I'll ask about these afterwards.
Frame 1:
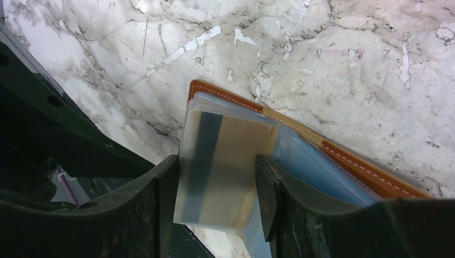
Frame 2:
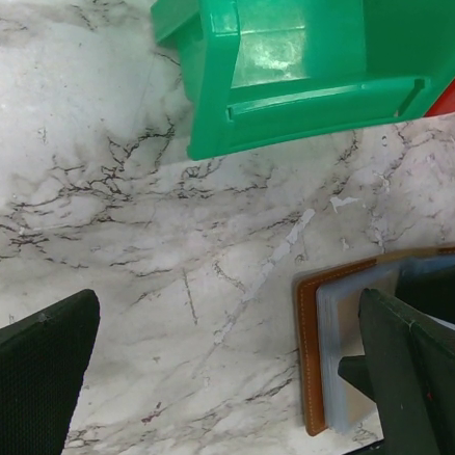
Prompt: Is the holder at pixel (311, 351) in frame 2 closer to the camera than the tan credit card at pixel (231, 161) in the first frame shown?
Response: no

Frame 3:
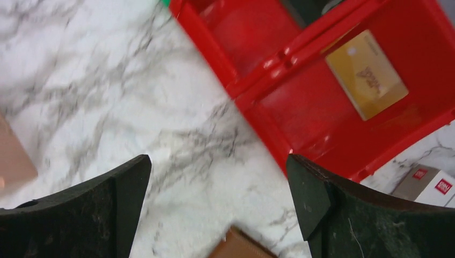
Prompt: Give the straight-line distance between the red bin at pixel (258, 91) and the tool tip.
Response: 0.100 m

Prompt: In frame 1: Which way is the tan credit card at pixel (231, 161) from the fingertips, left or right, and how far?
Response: 0.008 m to the right

